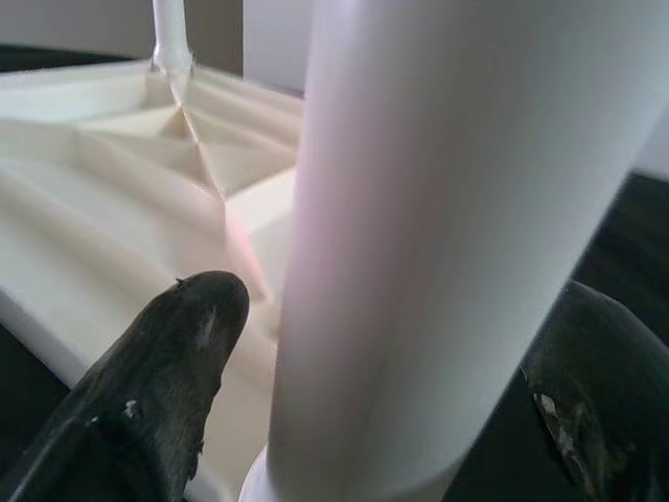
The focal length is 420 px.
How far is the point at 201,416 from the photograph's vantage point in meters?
0.071

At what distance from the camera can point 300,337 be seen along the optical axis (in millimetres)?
63

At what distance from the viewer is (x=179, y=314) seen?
0.240 ft

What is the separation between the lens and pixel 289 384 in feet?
0.231

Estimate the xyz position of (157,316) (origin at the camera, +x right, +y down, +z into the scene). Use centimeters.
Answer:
(-3.0, 1.2, 7.2)

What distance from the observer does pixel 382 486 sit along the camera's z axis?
0.069 meters

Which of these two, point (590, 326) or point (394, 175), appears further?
point (590, 326)

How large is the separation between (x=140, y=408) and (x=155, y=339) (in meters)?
0.011

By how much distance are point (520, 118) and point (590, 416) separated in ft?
0.167

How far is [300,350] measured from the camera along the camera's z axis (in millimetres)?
64

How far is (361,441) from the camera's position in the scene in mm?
64

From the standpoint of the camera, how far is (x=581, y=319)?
0.072 metres

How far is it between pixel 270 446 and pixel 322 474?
18 millimetres

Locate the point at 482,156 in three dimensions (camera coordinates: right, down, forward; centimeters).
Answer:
(1.6, -0.9, 4.5)

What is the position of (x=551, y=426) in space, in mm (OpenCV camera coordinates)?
(38, 32, 74)

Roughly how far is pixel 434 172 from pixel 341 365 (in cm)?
3.1

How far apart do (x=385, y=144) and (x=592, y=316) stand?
0.050 m

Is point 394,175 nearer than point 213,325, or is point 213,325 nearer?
point 394,175

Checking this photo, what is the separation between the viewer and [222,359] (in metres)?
0.082

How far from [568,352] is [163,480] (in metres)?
0.068
